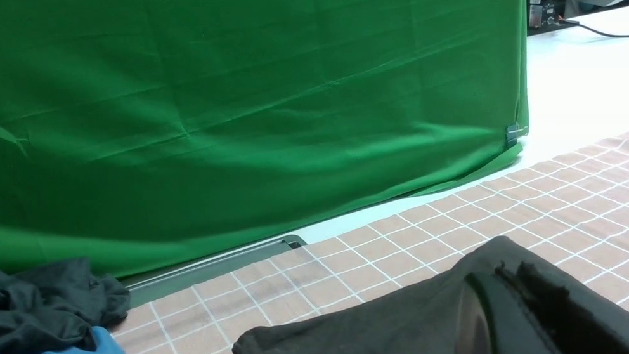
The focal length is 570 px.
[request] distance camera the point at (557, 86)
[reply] 1.262 m
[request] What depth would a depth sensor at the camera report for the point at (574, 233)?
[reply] 0.707 m
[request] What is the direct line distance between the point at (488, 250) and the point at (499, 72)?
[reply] 0.337 m
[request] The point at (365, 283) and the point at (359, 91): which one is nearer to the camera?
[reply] The point at (365, 283)
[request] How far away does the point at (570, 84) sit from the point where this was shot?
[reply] 1.264 m
